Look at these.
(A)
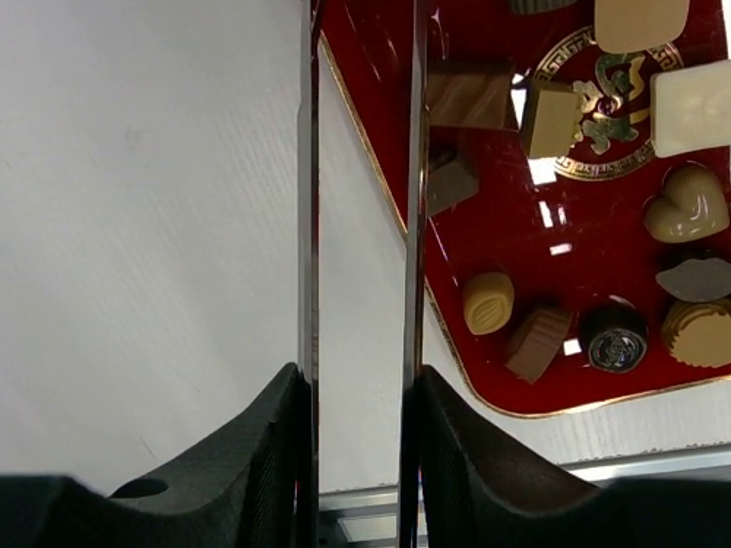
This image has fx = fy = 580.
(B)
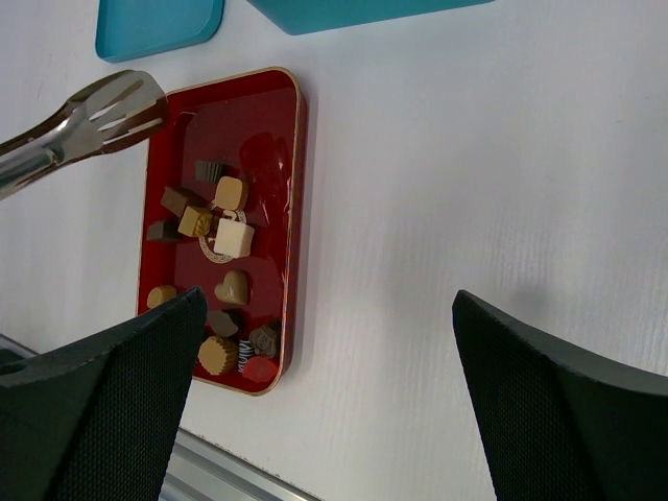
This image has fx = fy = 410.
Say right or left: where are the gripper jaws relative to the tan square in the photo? Right.
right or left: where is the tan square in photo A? Right.
